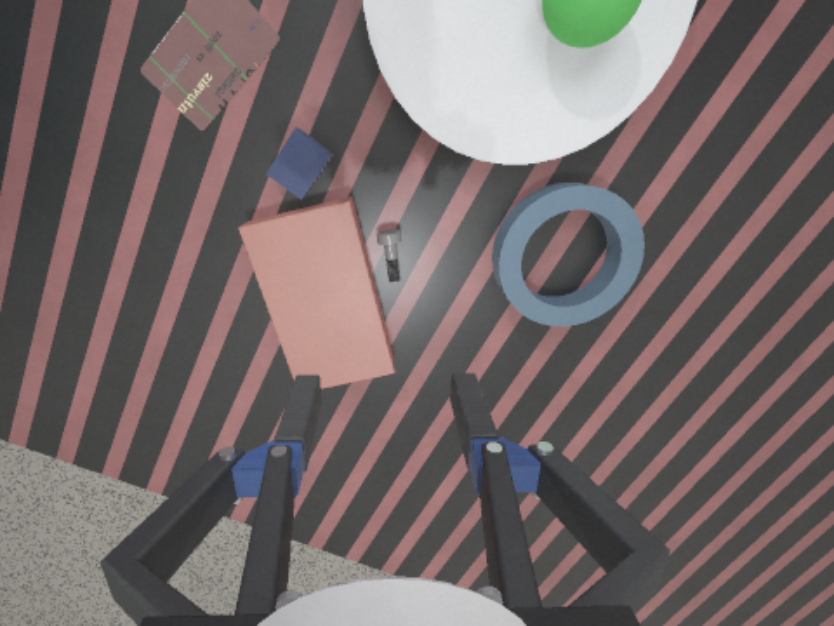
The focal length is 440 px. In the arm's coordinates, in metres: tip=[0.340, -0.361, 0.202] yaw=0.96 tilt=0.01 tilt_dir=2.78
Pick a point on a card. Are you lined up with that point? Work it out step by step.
Card: at (209, 56)
Where the gripper would land: (385, 259)
Error right in the image ≈ -0.119 m
Error up in the image ≈ 0.142 m
Image right, in the arm's axes = (cos(yaw), sin(yaw)) = (cos(0.96), sin(0.96)) = (0.574, 0.819)
Image up, in the arm's axes = (-sin(yaw), cos(yaw)) = (-0.819, 0.574)
Move = error right × image right + error up × image up = -0.119 × (0.574, 0.819) + 0.142 × (-0.819, 0.574) = (-0.185, -0.016) m
New position = tip + move = (0.340, -0.361) + (-0.185, -0.016) = (0.155, -0.377) m
Distance to move = √((-0.185)² + (-0.016)²) = 0.186 m
Lined up (within 0.02 m)? 0.186 ≥ 0.02, so no
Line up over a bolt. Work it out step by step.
Bolt: at (391, 251)
Where the gripper would land: (385, 259)
Error right in the image ≈ 0.005 m
Error up in the image ≈ 0.010 m
Image right, in the arm's axes = (cos(yaw), sin(yaw)) = (cos(0.96), sin(0.96)) = (0.574, 0.819)
Image up, in the arm's axes = (-sin(yaw), cos(yaw)) = (-0.819, 0.574)
Move = error right × image right + error up × image up = 0.005 × (0.574, 0.819) + 0.010 × (-0.819, 0.574) = (-0.005, 0.010) m
New position = tip + move = (0.340, -0.361) + (-0.005, 0.010) = (0.335, -0.351) m
Distance to move = √((-0.005)² + 0.010²) = 0.011 m
Lined up before the move (within 0.02 m)? 0.011 < 0.02, so yes
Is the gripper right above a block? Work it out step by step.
Block: at (299, 164)
Where the gripper would land: (385, 259)
Error right in the image ≈ -0.059 m
Error up in the image ≈ 0.074 m
Image right, in the arm's axes = (cos(yaw), sin(yaw)) = (cos(0.96), sin(0.96)) = (0.574, 0.819)
Image up, in the arm's axes = (-sin(yaw), cos(yaw)) = (-0.819, 0.574)
Move = error right × image right + error up × image up = -0.059 × (0.574, 0.819) + 0.074 × (-0.819, 0.574) = (-0.094, -0.006) m
New position = tip + move = (0.340, -0.361) + (-0.094, -0.006) = (0.246, -0.367) m
Distance to move = √((-0.094)² + (-0.006)²) = 0.094 m
Lined up (within 0.02 m)? 0.094 ≥ 0.02, so no
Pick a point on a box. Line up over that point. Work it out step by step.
Box: at (320, 293)
Where the gripper would land: (385, 259)
Error right in the image ≈ -0.050 m
Error up in the image ≈ -0.019 m
Image right, in the arm's axes = (cos(yaw), sin(yaw)) = (cos(0.96), sin(0.96)) = (0.574, 0.819)
Image up, in the arm's axes = (-sin(yaw), cos(yaw)) = (-0.819, 0.574)
Move = error right × image right + error up × image up = -0.050 × (0.574, 0.819) + (-0.019) × (-0.819, 0.574) = (-0.013, -0.052) m
New position = tip + move = (0.340, -0.361) + (-0.013, -0.052) = (0.327, -0.413) m
Distance to move = √((-0.013)² + (-0.052)²) = 0.054 m
Lined up before the move (within 0.02 m)? 0.054 ≥ 0.02, so no
